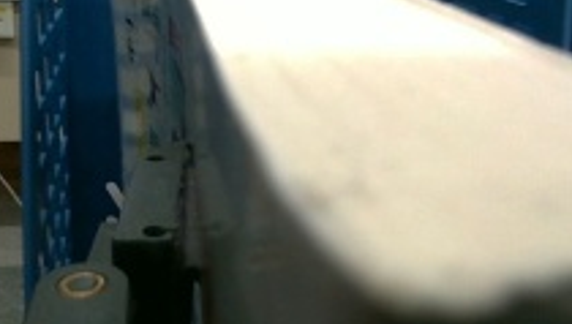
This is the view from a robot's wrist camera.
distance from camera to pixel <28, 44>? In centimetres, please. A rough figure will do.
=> approx. 16 cm
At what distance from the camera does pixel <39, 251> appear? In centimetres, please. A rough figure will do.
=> approx. 19 cm
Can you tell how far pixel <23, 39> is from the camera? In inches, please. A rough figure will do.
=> approx. 6 in
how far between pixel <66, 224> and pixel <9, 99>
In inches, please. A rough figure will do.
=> approx. 48 in
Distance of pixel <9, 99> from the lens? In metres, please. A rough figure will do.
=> approx. 1.34 m
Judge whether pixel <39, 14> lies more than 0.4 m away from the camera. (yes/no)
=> no
